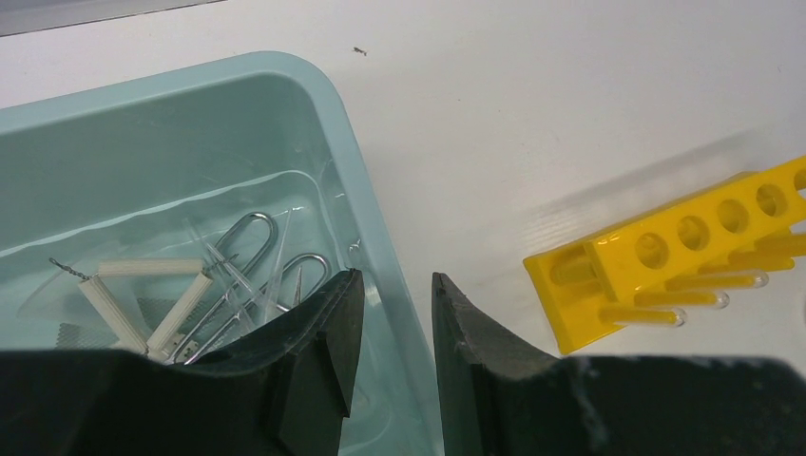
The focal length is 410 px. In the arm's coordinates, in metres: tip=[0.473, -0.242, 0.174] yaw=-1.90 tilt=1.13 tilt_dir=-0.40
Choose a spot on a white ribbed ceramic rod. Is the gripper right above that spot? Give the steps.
White ribbed ceramic rod: at (146, 266)
Spot straight below the gripper: (391, 283)
Error right in the image ≈ -0.146 m
Error up in the image ≈ 0.020 m
Image right, in the arm's axes = (cos(yaw), sin(yaw)) = (cos(-1.90), sin(-1.90)) = (-0.323, -0.946)
Image up, in the arm's axes = (-sin(yaw), cos(yaw)) = (0.946, -0.323)
Move = error right × image right + error up × image up = -0.146 × (-0.323, -0.946) + 0.020 × (0.946, -0.323) = (0.066, 0.132) m
Target = tip + move = (0.473, -0.242) + (0.066, 0.132) = (0.539, -0.110) m
Length of the move = √(0.066² + 0.132²) = 0.148 m
Lined up (within 0.02 m)? 0.148 ≥ 0.02, so no
